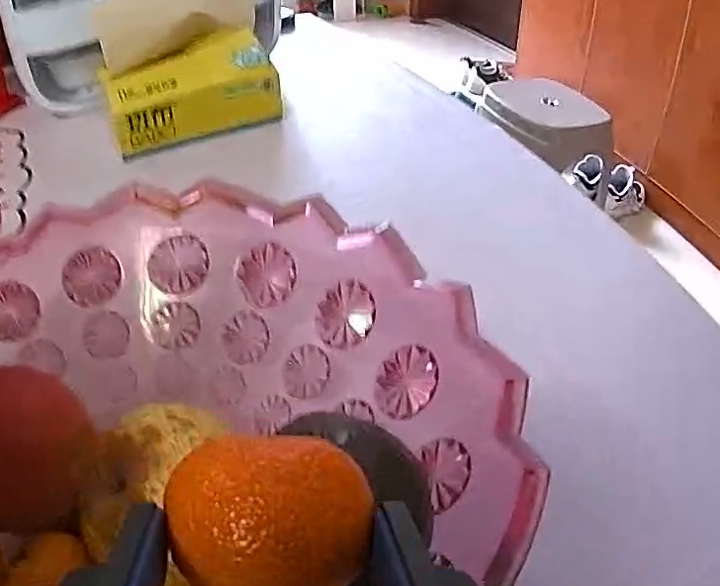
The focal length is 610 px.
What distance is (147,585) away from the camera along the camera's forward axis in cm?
9.0

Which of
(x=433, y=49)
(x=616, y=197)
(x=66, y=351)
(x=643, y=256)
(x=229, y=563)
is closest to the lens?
(x=229, y=563)

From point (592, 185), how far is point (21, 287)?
1.485 m

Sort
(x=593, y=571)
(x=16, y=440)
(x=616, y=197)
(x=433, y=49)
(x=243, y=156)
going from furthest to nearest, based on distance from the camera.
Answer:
1. (x=433, y=49)
2. (x=616, y=197)
3. (x=243, y=156)
4. (x=593, y=571)
5. (x=16, y=440)

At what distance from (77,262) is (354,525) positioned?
0.702 ft

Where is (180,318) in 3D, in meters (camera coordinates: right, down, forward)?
(-0.083, 0.011, 0.273)

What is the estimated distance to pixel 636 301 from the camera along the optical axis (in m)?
0.340

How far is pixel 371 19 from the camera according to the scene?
305.3cm

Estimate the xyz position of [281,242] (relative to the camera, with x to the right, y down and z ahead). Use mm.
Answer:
(-35, -23, 272)

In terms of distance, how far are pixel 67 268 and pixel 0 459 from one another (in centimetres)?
11.5

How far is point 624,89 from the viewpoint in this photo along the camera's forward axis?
1720 mm

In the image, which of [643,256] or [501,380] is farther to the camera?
[643,256]

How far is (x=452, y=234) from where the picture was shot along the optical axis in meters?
0.376

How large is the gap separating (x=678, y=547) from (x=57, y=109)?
1.861 ft

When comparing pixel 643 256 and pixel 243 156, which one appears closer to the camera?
pixel 643 256

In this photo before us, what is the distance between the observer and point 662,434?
26.9 cm

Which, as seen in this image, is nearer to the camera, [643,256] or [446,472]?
[446,472]

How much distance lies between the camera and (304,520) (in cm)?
10.3

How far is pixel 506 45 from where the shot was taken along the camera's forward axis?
277.4 centimetres

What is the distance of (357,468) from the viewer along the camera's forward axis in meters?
0.117

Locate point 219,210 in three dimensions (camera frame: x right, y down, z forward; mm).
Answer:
(-65, -39, 276)

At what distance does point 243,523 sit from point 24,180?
0.419m

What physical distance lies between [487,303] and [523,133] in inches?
41.67
